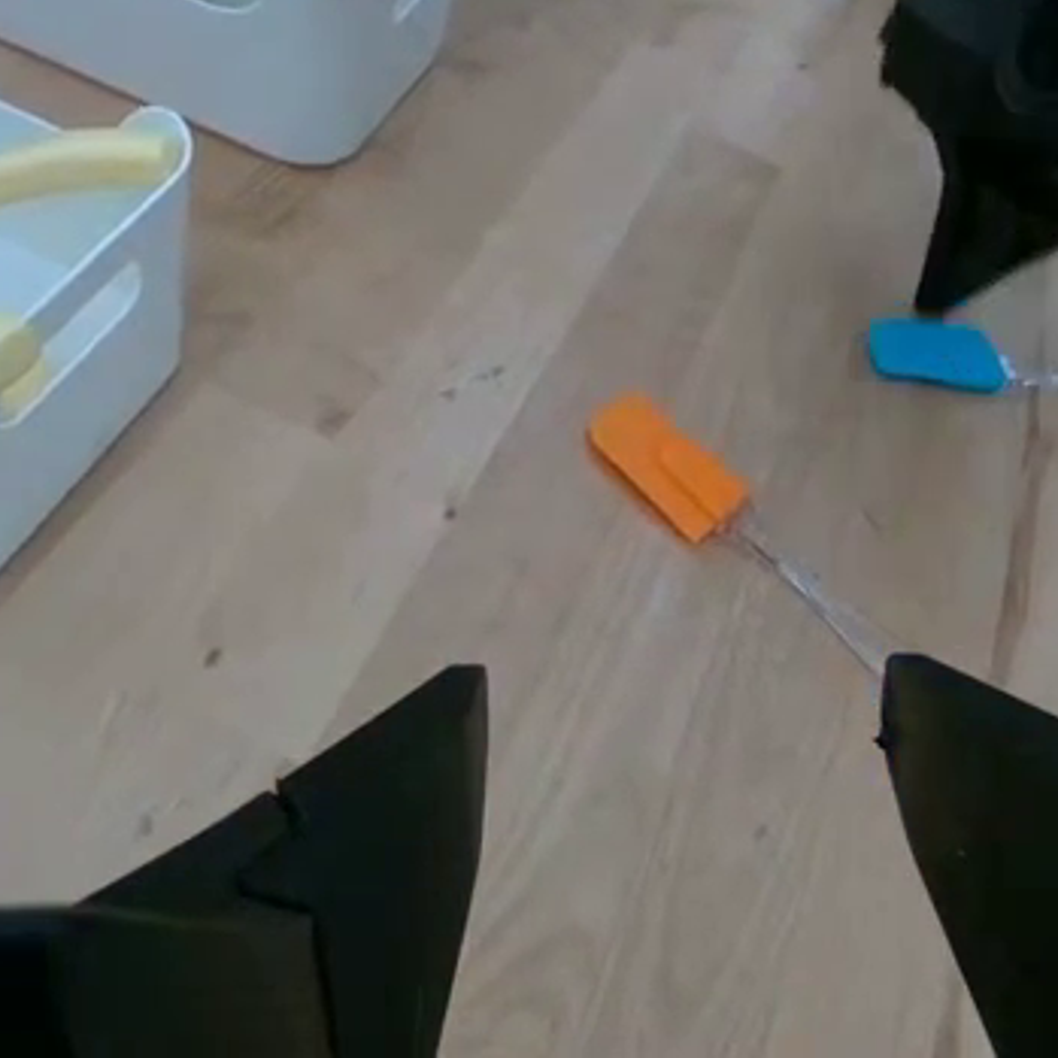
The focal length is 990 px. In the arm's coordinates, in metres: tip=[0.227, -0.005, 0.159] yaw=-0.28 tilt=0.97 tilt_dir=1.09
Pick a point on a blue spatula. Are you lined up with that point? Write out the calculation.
Blue spatula: pixel (935, 353)
Spot straight below the gripper: (438, 962)
Offset right in the picture ~ 0.183 m
Offset up in the picture ~ 0.240 m
Picture right, in the arm's axes = (cos(yaw), sin(yaw)) = (cos(-0.28), sin(-0.28)) = (0.961, -0.276)
Picture up, in the arm's axes = (-sin(yaw), cos(yaw)) = (0.276, 0.961)
Move = offset right * picture right + offset up * picture up = 0.183 * (0.961, -0.276) + 0.240 * (0.276, 0.961) = (0.242, 0.180) m
Target = tip + move = (0.227, -0.005) + (0.242, 0.180) = (0.469, 0.175) m
Length of the move = sqrt(0.242**2 + 0.180**2) = 0.302 m
Lined up (within 0.02 m)? 0.302 >= 0.02, so no
